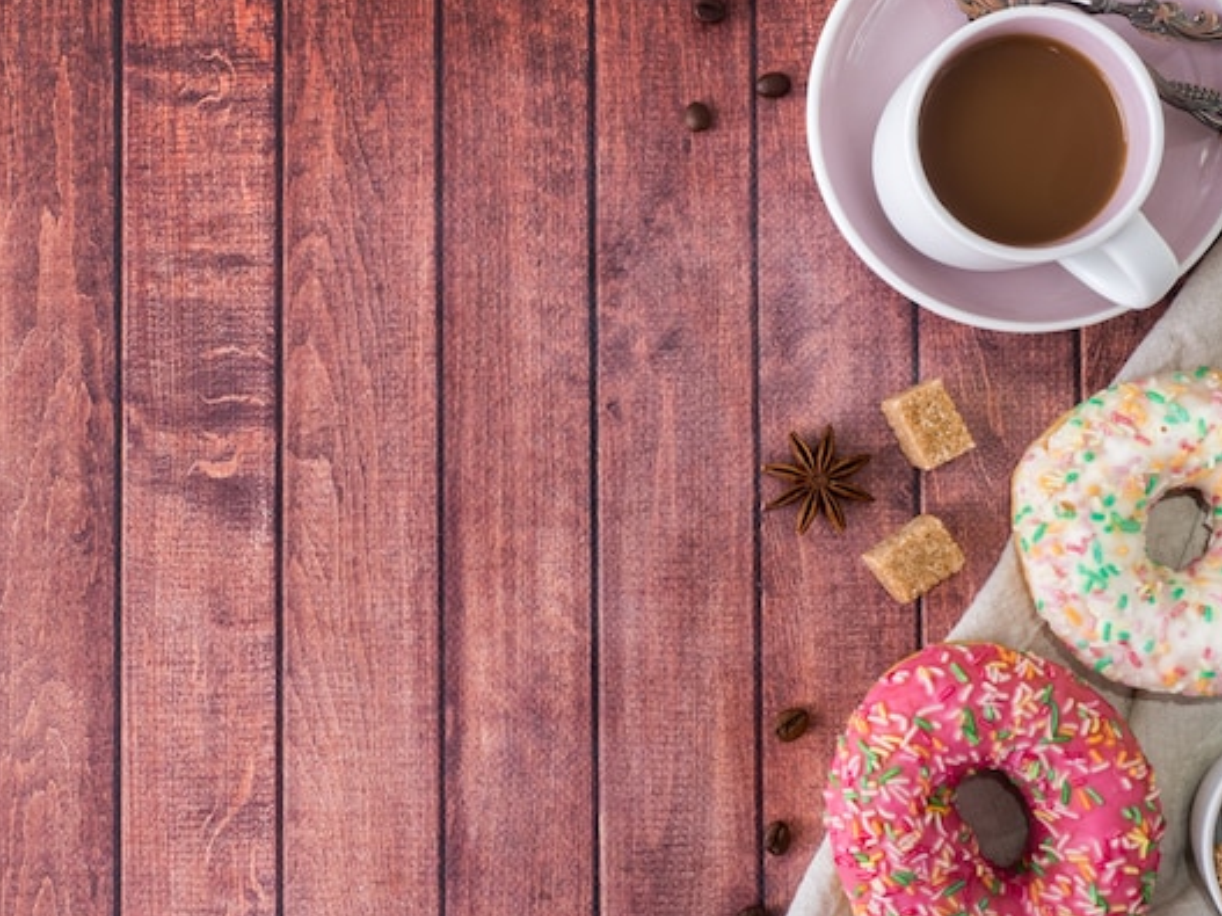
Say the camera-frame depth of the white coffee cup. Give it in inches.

22.0 in.

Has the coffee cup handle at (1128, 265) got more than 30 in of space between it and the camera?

No.

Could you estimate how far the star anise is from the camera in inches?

24.7 in.

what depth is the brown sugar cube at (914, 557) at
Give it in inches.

24.7 in.

